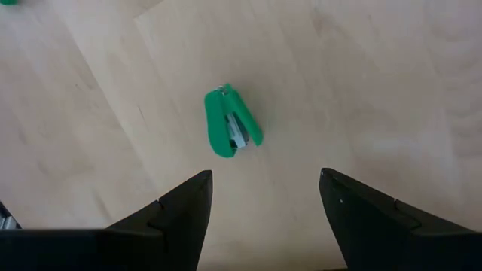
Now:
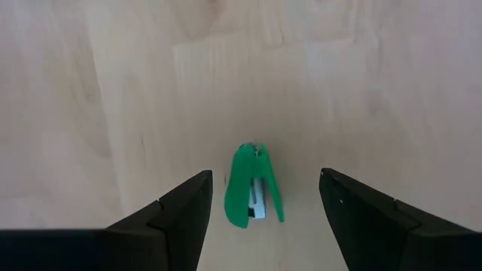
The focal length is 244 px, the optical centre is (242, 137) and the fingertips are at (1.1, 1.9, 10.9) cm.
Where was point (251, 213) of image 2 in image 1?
[234, 144]
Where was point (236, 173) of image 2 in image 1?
[211, 115]
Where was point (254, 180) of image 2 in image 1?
[228, 117]
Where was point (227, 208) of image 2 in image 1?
[212, 143]
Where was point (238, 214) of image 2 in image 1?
[223, 147]
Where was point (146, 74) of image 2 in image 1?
[123, 50]
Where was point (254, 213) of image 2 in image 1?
[236, 143]
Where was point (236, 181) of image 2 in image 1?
[213, 122]
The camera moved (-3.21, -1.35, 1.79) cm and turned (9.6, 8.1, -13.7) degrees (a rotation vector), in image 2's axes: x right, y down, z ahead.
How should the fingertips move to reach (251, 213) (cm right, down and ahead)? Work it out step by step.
Match in image 1: (234, 144)
Lens distortion: small
Without the rotation = (234, 144) rotated by (-9.6, -8.1, 13.7) degrees = (192, 179)
Shift in x = 192 - 251 = -59 px
Pixels from centre = 192 - 242 = -50 px
Depth = (focal length * move right - pixels from centre * move ahead) / shift = (244 * (-3.21) - (-50) * 1.79) / (-59) = (-783.24 - (-89.5)) / (-59) = -693.74 / (-59) = 11.8 cm
Right of the camera = (x - centre x) * depth / focal length = (251 - 242) * 11.8 / 244 = 0.4 cm
Down from the camera = (y - centre y) * depth / focal length = (213 - 137) * 11.8 / 244 = 3.7 cm
From the fingertips = (right, down, depth) - fingertips = (0.4, 3.7, 11.8) - (1.1, 1.9, 10.9) = (-0.7, 1.8, 0.9) cm
If I closed now, would that point be between the fingertips? no
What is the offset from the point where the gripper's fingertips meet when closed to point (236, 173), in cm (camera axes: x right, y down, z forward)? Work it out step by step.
Match in image 1: (211, 115)
Lens distortion: small
Without the rotation = (211, 115) rotated by (-9.6, -8.1, 13.7) degrees = (177, 145)
Shift in x = 177 - 236 = -59 px
Pixels from centre = 177 - 242 = -65 px
Depth = (focal length * move right - pixels from centre * move ahead) / shift = (244 * (-3.21) - (-65) * 1.79) / (-59) = (-783.24 - (-116.35)) / (-59) = -666.89 / (-59) = 11.3 cm
Right of the camera = (x - centre x) * depth / focal length = (236 - 242) * 11.3 / 244 = -0.3 cm
Down from the camera = (y - centre y) * depth / focal length = (173 - 137) * 11.3 / 244 = 1.7 cm
From the fingertips = (right, down, depth) - fingertips = (-0.3, 1.7, 11.3) - (1.1, 1.9, 10.9) = (-1.4, -0.2, 0.4) cm
If I closed now, would that point be between the fingertips? yes
